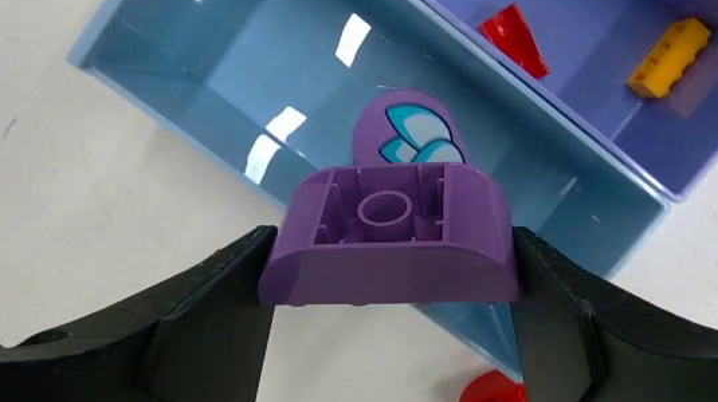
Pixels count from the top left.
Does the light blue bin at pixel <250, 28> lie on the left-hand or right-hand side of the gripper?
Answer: left
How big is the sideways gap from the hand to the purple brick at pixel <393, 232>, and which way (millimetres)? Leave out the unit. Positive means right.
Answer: 2
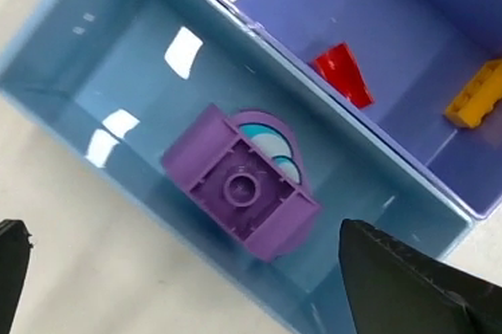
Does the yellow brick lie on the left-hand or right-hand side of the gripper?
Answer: right
